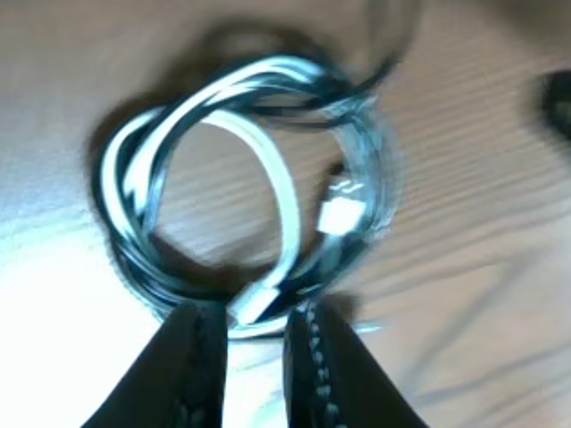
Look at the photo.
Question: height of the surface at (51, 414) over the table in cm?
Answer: 0.0 centimeters

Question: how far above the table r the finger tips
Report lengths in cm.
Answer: 14.7 centimeters

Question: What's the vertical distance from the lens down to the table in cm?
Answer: 23.2 centimeters

